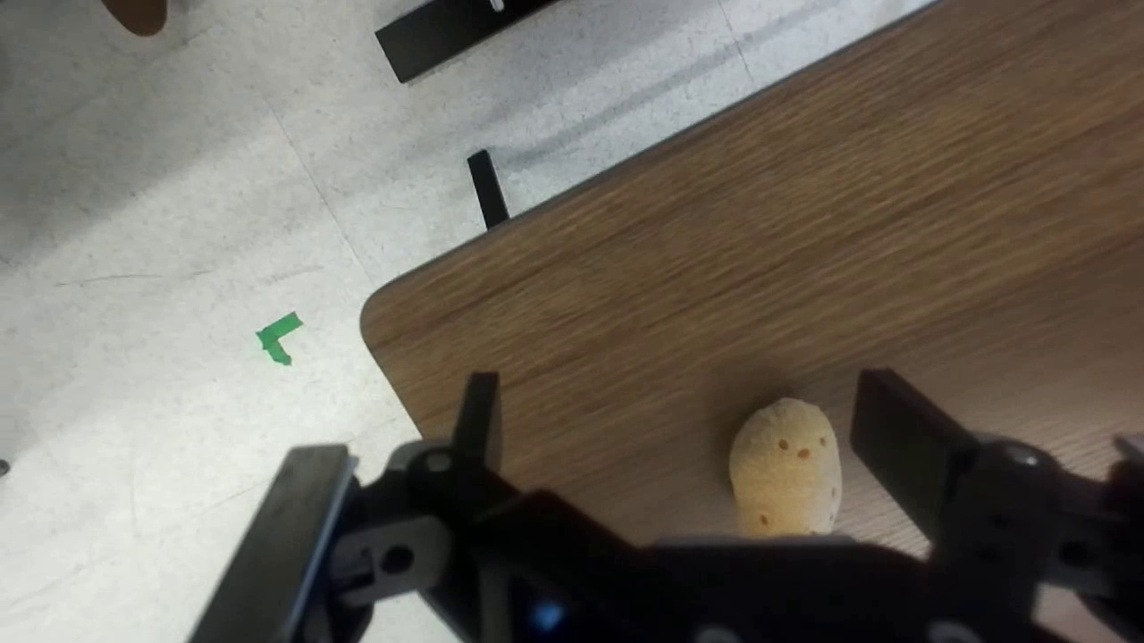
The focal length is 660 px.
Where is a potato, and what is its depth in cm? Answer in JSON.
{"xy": [786, 470], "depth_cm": 23.9}
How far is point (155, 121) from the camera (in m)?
0.936
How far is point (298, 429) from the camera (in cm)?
104.9
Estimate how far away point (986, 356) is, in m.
0.259
